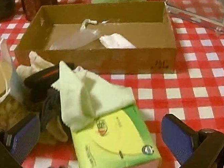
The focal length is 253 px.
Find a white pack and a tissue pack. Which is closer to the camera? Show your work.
White pack: at (118, 40), depth ≈ 57.3 cm
Tissue pack: at (114, 148), depth ≈ 29.0 cm
Comparison: 29.0 < 57.3
Closer to the camera: tissue pack
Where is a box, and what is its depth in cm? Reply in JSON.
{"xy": [101, 57], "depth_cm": 50.1}
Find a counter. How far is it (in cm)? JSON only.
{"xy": [219, 94], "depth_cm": 44.9}
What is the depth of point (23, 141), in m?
0.108
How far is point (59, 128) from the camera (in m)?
0.385
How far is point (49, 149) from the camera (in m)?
0.390
